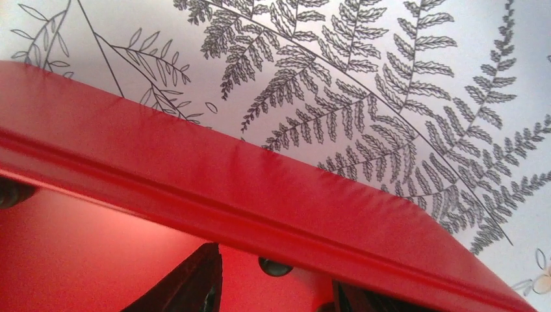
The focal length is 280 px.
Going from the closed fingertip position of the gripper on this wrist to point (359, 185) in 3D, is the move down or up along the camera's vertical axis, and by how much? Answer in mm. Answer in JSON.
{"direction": "up", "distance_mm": 24}

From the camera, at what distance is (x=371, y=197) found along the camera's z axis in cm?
9.5

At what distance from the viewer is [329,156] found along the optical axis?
104 millimetres

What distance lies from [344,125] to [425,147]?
0.105 ft

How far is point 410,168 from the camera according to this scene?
0.345 feet

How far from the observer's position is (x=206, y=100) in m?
0.097

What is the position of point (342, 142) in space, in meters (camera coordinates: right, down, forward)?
(0.024, -0.006, 0.102)

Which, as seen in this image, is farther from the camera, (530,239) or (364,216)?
(530,239)

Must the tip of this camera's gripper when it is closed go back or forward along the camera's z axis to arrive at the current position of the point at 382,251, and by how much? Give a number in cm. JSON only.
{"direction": "back", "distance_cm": 3.5}

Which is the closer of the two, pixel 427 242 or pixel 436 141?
pixel 427 242

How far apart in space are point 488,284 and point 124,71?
123 millimetres

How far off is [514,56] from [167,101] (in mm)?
120

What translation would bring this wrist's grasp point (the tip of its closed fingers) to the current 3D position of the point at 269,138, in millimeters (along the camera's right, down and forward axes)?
(-5, -41, 6)

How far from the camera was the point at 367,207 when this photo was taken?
8.3 cm

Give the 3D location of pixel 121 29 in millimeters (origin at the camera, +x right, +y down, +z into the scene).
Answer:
(-51, -42, 91)

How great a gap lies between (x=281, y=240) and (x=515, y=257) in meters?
0.121

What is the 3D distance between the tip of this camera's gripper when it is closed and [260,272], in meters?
0.022

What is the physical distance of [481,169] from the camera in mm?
105

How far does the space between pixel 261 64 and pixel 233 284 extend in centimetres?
8.7

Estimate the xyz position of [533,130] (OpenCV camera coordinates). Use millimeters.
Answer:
(94, -10, 101)

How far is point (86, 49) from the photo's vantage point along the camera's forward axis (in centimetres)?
9.2

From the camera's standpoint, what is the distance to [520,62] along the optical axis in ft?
0.311

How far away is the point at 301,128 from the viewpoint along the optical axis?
0.330ft

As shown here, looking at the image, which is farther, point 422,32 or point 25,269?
point 25,269

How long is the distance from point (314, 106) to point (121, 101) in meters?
0.065
